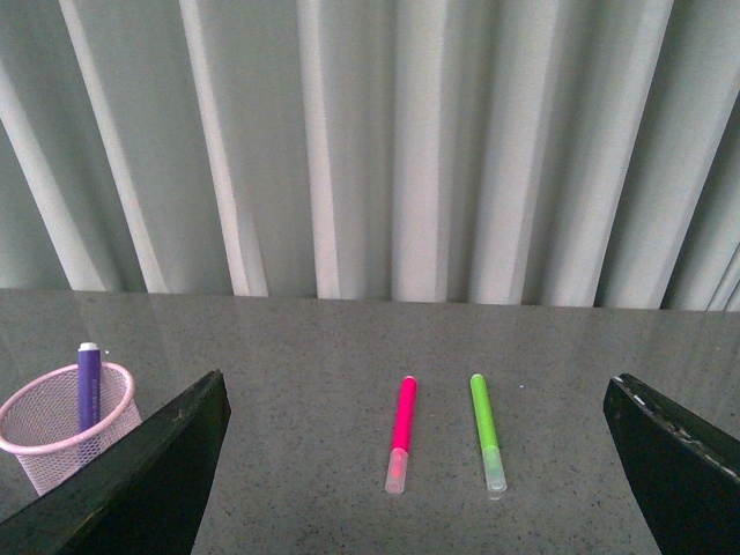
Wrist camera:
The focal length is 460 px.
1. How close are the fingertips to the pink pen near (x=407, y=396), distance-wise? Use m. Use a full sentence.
The straight-line distance between the gripper tips and the pink pen near (x=407, y=396) is 0.376 m.
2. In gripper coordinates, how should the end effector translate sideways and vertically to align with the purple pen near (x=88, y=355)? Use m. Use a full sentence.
Aligning the claw with the purple pen near (x=88, y=355) in the gripper's own frame takes 0.229 m left and 0.158 m down.
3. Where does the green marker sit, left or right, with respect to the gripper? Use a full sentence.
Relative to the gripper, the green marker is on the right.
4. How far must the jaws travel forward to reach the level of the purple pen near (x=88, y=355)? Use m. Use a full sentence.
The purple pen near (x=88, y=355) lies ahead of the gripper tips, along the gripper axis, by 0.204 m.
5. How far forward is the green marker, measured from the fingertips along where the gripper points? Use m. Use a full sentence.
Moving straight along its axis, the tool tip reaches the level of the green marker after 0.220 m.
